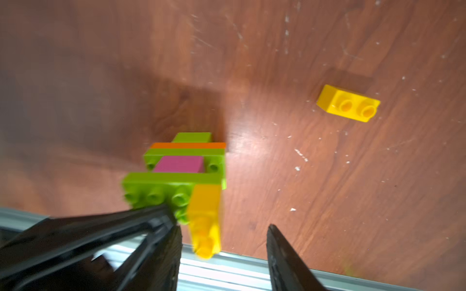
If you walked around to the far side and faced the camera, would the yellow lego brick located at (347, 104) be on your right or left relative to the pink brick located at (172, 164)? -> Left.
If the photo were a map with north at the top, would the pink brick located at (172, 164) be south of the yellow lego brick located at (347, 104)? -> Yes.
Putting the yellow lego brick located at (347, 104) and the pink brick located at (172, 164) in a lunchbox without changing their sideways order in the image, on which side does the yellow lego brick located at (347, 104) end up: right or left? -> Right.
